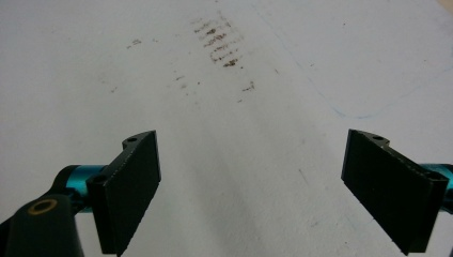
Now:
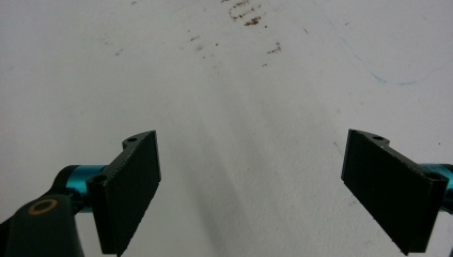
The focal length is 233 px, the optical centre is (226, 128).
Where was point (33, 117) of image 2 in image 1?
[37, 146]
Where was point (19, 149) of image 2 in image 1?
[23, 175]
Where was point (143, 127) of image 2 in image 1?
hidden
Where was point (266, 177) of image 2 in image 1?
[238, 200]
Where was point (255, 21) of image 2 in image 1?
[233, 63]
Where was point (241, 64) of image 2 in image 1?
[220, 100]
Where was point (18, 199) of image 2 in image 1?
hidden
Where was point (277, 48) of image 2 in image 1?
[251, 86]
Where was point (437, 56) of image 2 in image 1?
[389, 93]
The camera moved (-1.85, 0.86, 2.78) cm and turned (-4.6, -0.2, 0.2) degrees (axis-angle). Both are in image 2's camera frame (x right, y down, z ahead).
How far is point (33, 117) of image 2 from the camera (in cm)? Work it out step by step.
Match in image 1: (37, 146)
Lens distortion: small
Corrected for the turn = (37, 146) rotated by (4.6, 0.2, -0.2) degrees = (39, 128)
Disparity in y = 128 - 117 = 11 px
Pixels from centre = 128 - 128 = 0 px
Depth = (focal length · move down - pixels from centre · move ahead) / disparity = (233 · 0.86 - 0 · 2.78) / 11 = (200.38 - 0) / 11 = 200.38 / 11 = 18.2 cm
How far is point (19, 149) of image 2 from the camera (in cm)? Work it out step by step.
Match in image 1: (23, 175)
Lens distortion: small
Corrected for the turn = (23, 175) rotated by (4.6, 0.2, -0.2) degrees = (27, 156)
Disparity in x = 27 - 19 = 8 px, too small to triangulate
Depth by eye ≈ 17.1 cm
